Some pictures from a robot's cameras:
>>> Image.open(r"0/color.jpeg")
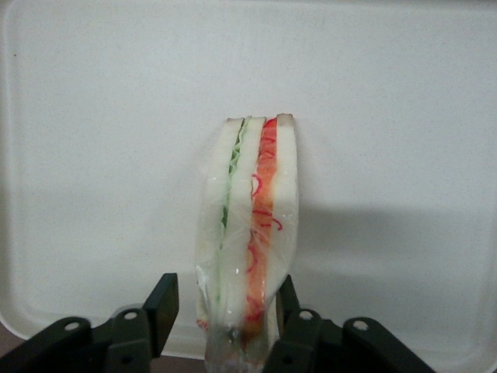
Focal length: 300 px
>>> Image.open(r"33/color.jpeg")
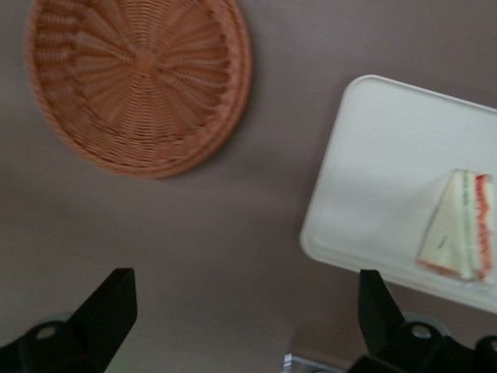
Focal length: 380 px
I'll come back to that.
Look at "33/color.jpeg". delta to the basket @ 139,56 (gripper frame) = Left: 17.5 cm, up: 12.3 cm and forward: 37.6 cm
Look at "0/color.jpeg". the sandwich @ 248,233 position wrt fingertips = Right: 1.1 cm, up: 3.7 cm and back: 2.1 cm
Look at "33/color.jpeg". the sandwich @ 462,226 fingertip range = 43.9 cm
